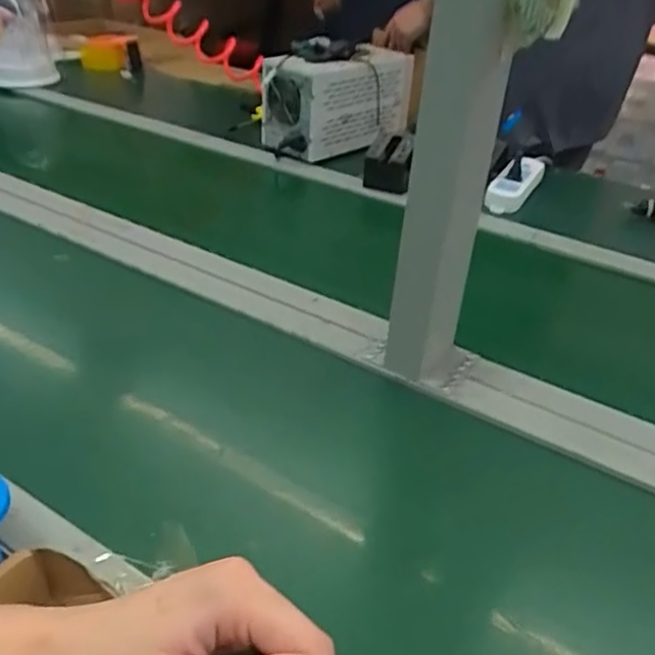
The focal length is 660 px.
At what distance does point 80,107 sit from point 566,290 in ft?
3.242

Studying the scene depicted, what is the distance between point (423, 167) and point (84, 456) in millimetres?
1876

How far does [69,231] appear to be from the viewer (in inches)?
34.27

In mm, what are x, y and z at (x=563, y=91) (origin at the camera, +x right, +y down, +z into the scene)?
(487, -487, 1360)

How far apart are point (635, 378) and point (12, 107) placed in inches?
50.82

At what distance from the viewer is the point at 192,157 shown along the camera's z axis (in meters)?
1.242

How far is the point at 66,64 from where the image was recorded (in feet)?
5.218

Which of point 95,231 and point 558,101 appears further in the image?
point 558,101

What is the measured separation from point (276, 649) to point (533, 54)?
1.275 metres

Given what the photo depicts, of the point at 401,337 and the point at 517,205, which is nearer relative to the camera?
the point at 401,337

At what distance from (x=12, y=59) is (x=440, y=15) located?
1.168 m

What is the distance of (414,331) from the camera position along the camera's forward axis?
630 millimetres

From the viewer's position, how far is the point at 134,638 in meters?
0.244

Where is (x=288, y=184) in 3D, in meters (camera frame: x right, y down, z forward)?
(-0.066, -0.241, 1.107)

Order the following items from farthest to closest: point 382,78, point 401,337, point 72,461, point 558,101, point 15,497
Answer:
point 72,461
point 558,101
point 382,78
point 401,337
point 15,497

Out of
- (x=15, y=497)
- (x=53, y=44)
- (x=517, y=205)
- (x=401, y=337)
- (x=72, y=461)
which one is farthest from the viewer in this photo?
(x=72, y=461)

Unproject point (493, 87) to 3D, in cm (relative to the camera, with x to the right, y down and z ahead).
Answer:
(13.2, -19.1, 52.5)

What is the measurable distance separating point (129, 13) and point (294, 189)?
1.119m

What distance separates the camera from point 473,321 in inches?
39.14

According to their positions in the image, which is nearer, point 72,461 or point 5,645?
point 5,645

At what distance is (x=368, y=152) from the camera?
103.7 cm

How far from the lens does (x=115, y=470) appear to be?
2096mm

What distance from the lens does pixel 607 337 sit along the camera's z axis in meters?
1.041
